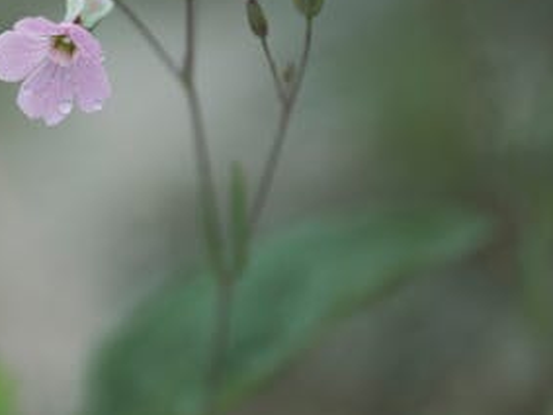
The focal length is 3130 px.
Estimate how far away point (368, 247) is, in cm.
41.2
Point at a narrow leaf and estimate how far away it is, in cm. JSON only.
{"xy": [258, 318], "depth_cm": 41.1}
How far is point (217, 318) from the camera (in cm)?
41.9
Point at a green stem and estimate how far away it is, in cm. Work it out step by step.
Pixel: (280, 128)
Edge pixels: (249, 247), (309, 22)
Size in pixels = √((309 - 249)² + (247 - 22)²) = 233 px
Real size ≈ 2.8 cm
Depth = focal length × real size / size in pixels = 3130 × 2.8 / 233 = 37.6 cm
